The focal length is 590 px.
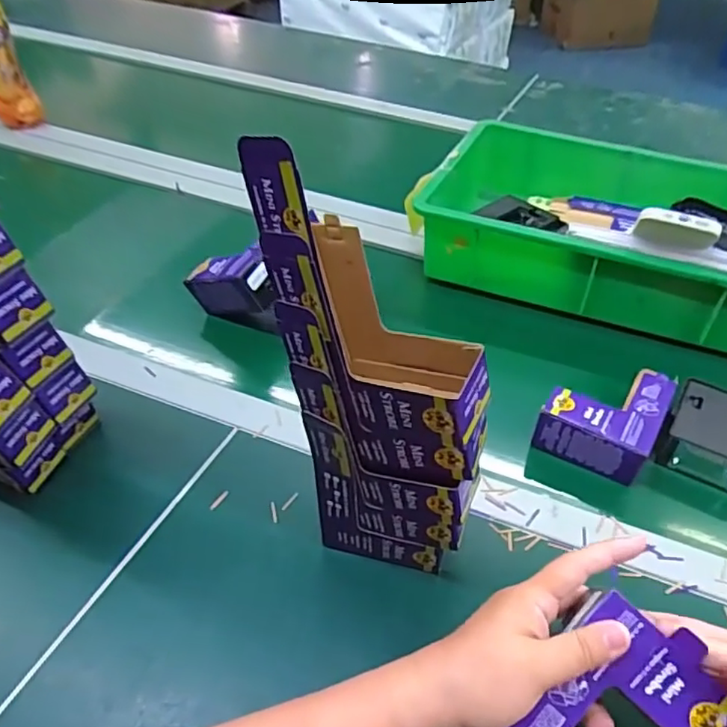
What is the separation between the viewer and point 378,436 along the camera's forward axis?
1.154ft

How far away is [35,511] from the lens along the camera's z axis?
19.76 inches

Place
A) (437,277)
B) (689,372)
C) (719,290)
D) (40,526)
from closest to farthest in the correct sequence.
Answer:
(40,526)
(719,290)
(689,372)
(437,277)

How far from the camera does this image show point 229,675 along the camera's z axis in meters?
0.393

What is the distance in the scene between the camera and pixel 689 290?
1.916ft

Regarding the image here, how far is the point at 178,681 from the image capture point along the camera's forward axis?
0.386m

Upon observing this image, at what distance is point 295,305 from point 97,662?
0.915 feet

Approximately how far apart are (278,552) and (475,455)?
0.664 feet

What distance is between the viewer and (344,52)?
1.428m

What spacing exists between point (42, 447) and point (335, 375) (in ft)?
1.008

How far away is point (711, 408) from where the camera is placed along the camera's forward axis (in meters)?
0.512

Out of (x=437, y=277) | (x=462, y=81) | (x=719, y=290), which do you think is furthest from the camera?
(x=462, y=81)

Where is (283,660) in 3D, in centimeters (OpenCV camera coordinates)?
(-5.7, 21.3, 40.4)

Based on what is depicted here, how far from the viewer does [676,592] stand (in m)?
0.411

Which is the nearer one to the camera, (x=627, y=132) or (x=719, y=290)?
(x=719, y=290)

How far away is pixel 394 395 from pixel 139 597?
25.5cm

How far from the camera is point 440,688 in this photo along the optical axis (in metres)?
0.281

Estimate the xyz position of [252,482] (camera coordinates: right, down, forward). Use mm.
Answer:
(-93, 104, 508)

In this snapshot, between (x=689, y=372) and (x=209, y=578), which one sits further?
(x=689, y=372)

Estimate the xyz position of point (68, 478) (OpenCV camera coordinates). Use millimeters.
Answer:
(-250, 102, 528)

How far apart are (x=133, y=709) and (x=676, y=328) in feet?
1.980

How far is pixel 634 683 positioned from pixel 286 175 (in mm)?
308

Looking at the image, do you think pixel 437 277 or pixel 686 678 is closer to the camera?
pixel 686 678
